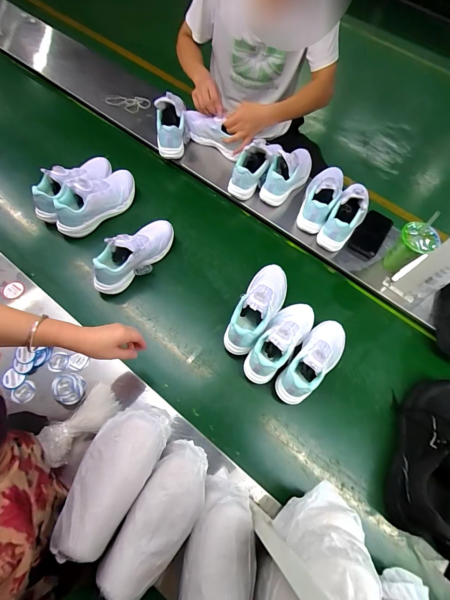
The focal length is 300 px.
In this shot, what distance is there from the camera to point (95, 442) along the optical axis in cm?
49.2

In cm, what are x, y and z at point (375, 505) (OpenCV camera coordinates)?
(31.1, 42.7, 62.4)

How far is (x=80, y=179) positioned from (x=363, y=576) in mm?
968

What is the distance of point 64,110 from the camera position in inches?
44.42

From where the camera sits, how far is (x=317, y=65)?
3.011 ft

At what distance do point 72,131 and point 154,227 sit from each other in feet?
2.162

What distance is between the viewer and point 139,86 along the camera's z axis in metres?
1.112

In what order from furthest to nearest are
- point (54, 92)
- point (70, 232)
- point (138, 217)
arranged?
point (54, 92) > point (138, 217) > point (70, 232)

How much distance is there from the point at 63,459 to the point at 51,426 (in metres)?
0.066

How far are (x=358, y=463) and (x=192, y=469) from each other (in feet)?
1.277

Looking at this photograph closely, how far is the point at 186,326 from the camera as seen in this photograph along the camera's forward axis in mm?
772

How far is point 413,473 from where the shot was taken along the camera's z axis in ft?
1.885

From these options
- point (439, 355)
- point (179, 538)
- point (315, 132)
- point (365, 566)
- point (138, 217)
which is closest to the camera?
point (365, 566)

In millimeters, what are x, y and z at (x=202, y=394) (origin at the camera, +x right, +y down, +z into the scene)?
(-52, 219, 697)

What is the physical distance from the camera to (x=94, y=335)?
1.700 feet

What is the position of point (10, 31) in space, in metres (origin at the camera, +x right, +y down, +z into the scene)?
(-0.962, -1.206, 1.352)

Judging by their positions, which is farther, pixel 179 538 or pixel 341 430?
pixel 341 430

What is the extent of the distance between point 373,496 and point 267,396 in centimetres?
29.2

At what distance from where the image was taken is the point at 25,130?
1193mm

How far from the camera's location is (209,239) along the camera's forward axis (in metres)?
0.863

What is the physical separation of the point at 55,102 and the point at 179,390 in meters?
1.198

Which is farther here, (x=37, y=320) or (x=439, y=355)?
(x=439, y=355)
